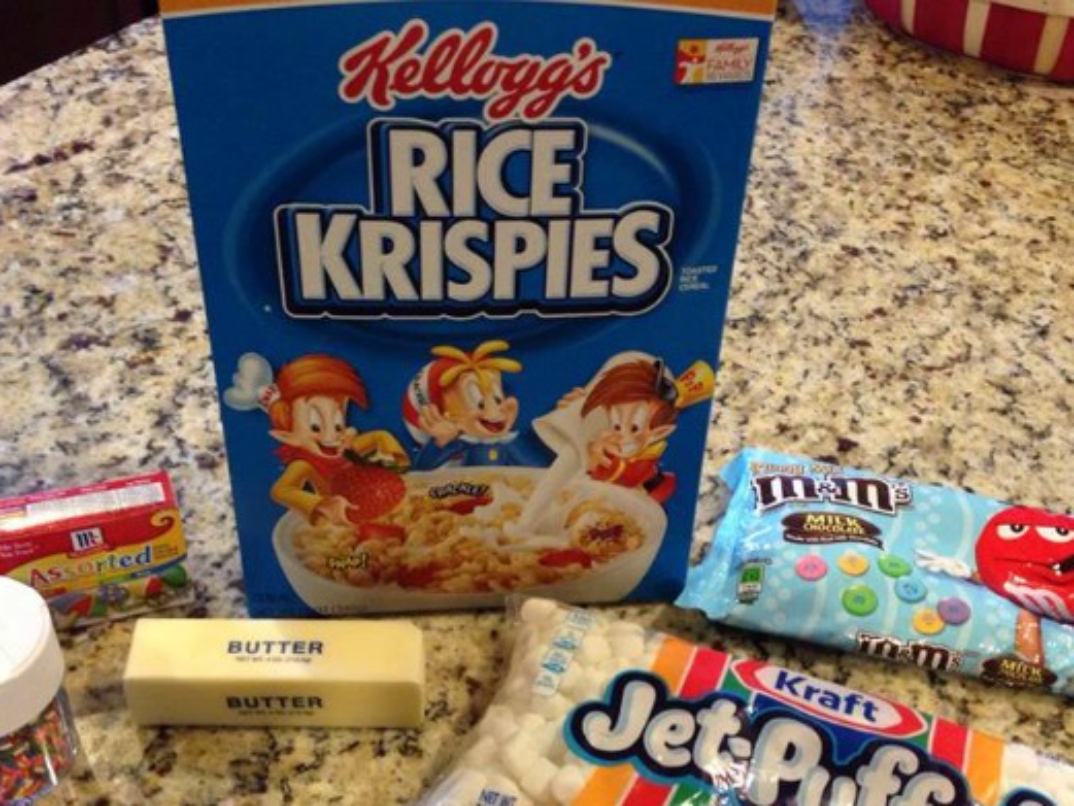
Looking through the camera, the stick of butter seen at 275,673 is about 31.2 inches away.
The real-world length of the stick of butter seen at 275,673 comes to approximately 4.6 inches.
